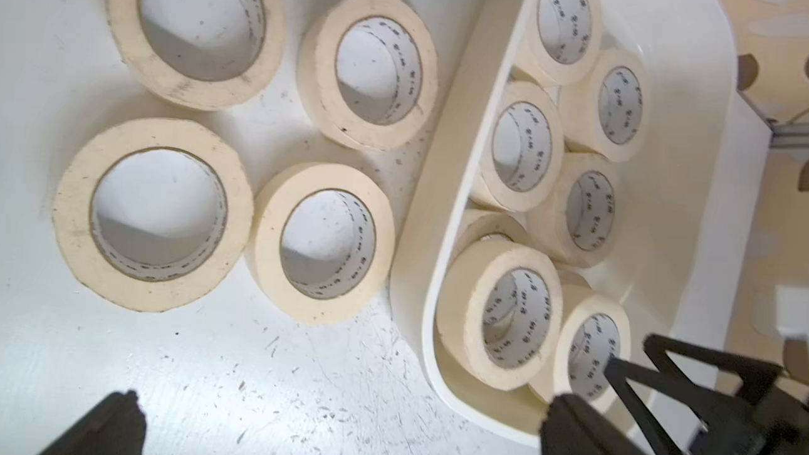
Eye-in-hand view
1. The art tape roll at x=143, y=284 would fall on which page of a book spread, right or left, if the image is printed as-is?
left
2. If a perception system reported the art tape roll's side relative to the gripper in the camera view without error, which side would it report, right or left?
left
